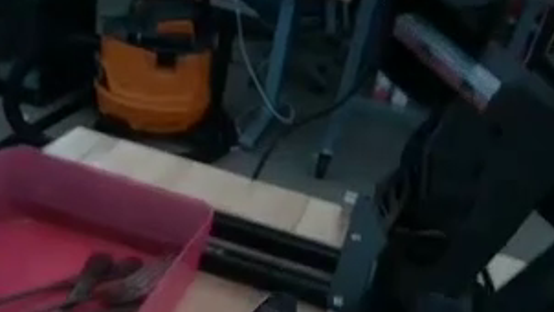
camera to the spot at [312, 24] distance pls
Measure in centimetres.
328.2cm.
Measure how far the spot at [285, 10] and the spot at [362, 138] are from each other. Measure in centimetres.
72.4cm.
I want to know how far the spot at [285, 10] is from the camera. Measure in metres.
2.645m.
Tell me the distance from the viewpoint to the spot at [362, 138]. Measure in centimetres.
293.9cm.
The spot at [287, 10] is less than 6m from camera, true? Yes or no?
Yes.
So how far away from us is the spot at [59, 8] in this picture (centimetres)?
257.8cm.
